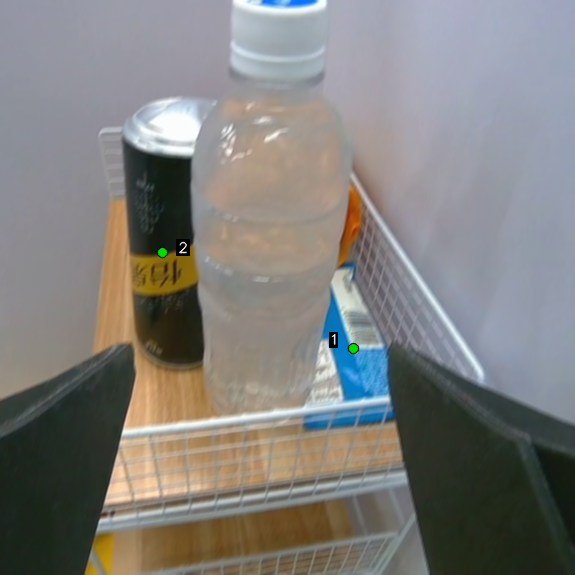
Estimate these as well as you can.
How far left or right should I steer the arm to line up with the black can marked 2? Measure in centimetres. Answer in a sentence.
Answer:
To line the gripper up with the black can marked 2, it needs to move 5.0cm to the left.
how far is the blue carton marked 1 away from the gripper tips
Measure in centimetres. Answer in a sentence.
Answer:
From the end effector fingertips to the blue carton marked 1 it is 16.3cm.
